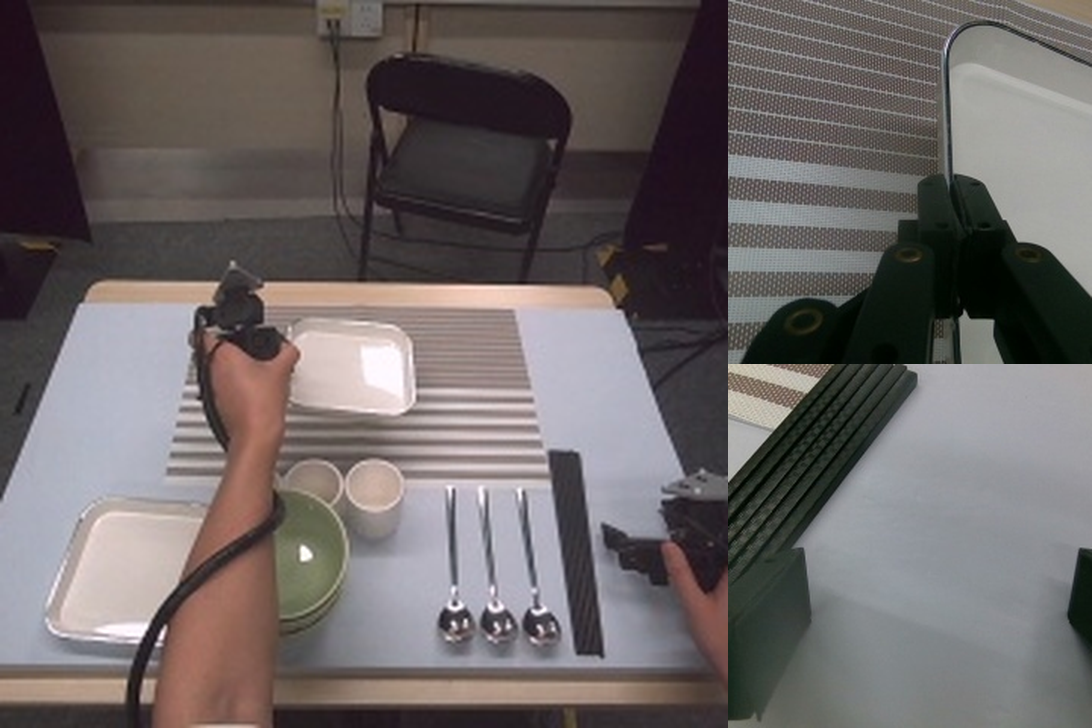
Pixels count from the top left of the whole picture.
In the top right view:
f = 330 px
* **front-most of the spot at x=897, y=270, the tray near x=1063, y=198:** the spot at x=897, y=270
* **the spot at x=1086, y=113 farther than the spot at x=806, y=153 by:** 0.040 metres
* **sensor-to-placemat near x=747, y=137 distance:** 0.170 metres
